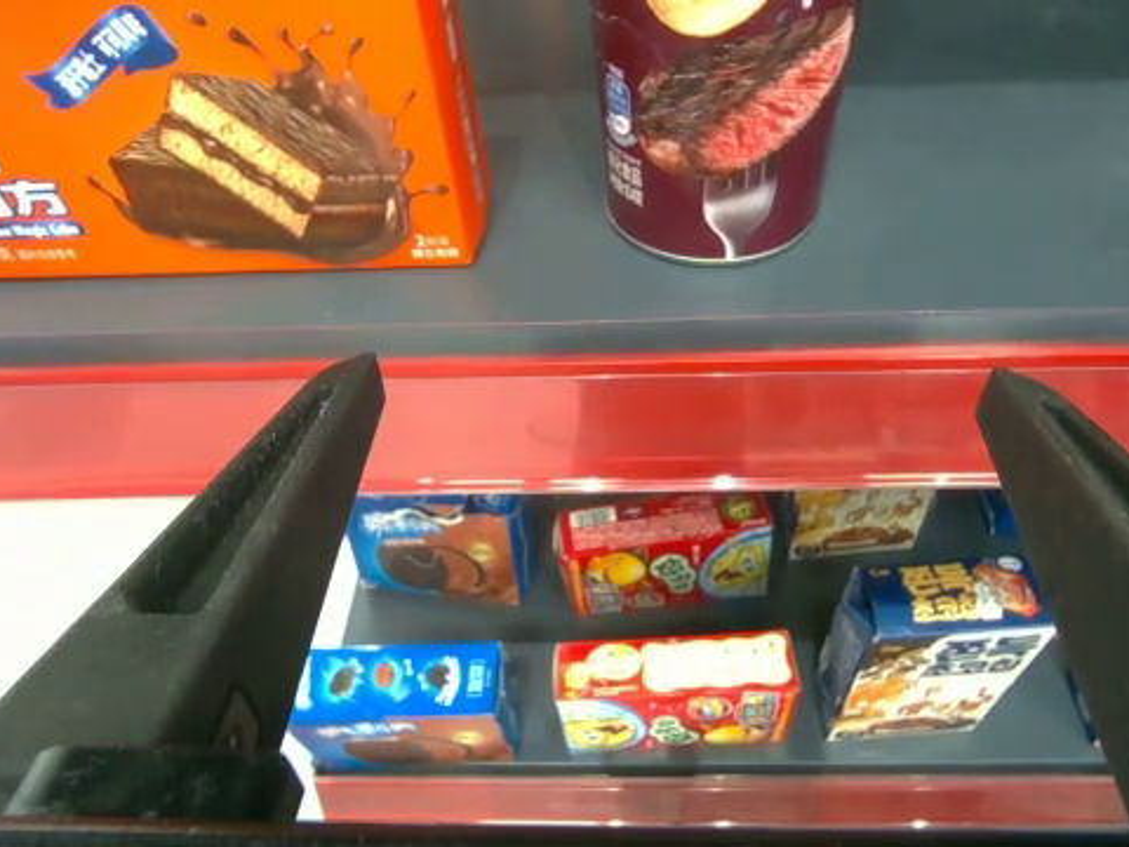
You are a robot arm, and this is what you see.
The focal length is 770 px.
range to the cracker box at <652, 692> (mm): 468
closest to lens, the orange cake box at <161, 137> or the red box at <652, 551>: orange cake box
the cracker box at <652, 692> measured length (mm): 147
